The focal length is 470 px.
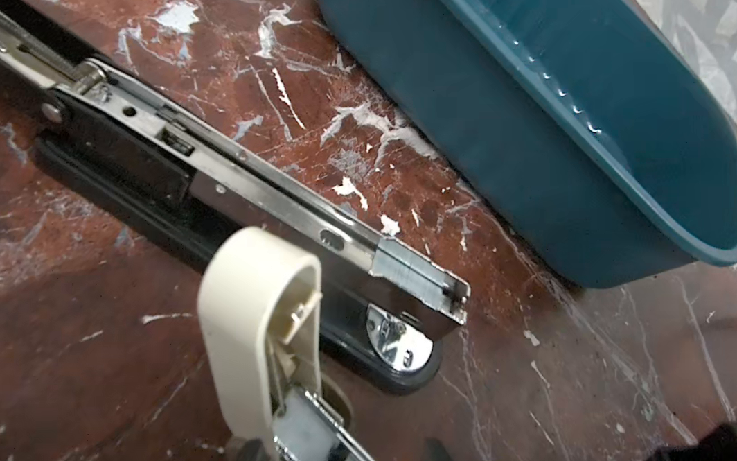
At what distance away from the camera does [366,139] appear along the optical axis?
0.221 metres

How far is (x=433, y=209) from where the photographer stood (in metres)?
0.223

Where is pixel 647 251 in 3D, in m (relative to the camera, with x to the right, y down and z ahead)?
(0.117, 0.007, 0.205)

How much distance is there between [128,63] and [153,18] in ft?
0.090

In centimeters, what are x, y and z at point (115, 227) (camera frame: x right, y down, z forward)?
(-8.1, -0.1, 14.5)

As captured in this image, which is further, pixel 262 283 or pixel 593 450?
pixel 593 450

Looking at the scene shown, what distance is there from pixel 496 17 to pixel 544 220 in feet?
0.546

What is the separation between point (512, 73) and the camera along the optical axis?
18.3 cm

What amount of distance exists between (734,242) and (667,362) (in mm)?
81

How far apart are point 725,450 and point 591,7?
0.270 meters

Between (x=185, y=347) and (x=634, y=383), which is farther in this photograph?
(x=634, y=383)

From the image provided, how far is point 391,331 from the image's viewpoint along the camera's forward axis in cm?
17.1

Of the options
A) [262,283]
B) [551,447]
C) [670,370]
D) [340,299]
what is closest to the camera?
[262,283]

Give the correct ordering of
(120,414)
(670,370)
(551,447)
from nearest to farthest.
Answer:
(120,414) < (551,447) < (670,370)

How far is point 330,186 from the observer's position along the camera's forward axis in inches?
7.77

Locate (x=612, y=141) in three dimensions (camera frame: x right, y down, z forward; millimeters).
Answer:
(164, -58, 323)

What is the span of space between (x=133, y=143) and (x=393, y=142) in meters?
0.129

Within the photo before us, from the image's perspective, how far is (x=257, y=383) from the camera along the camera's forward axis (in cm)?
9.5

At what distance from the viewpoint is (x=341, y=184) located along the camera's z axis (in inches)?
7.90

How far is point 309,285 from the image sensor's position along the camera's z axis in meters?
0.099

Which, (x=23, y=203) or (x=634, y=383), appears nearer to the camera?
(x=23, y=203)

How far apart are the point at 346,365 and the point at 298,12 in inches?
6.60

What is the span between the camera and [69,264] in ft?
0.440
